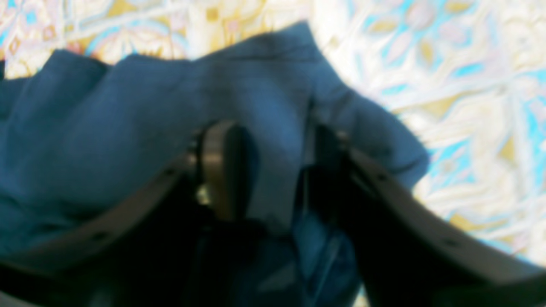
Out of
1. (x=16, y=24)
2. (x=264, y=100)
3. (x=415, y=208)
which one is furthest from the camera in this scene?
(x=16, y=24)

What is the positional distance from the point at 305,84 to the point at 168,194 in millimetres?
85

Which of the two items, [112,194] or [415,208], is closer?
[415,208]

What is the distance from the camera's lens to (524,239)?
0.424 ft

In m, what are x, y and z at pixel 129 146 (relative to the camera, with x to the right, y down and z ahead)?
(-0.078, -0.004, 0.126)

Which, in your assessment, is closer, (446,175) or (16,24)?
(446,175)

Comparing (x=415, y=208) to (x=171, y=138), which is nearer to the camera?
(x=415, y=208)

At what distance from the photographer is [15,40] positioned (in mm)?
157

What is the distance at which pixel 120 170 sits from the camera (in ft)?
0.411

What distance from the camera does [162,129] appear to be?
0.416 feet

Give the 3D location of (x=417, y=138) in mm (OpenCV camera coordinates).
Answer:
(82, -9, 133)

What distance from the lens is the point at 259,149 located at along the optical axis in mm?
118

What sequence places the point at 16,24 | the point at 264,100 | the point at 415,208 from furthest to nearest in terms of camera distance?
1. the point at 16,24
2. the point at 264,100
3. the point at 415,208

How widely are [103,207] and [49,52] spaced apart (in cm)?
11.8

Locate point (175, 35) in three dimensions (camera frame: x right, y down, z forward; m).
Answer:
(-0.061, -0.075, 0.147)

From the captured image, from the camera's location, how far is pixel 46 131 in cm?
12.9

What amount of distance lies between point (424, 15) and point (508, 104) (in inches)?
2.72

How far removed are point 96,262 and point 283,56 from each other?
117mm

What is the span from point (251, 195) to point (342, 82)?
3.16 inches

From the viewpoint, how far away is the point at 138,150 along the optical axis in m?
0.127

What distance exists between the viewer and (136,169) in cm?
12.6

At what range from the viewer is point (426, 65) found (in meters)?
0.134

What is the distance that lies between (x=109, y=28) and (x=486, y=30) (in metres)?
0.229
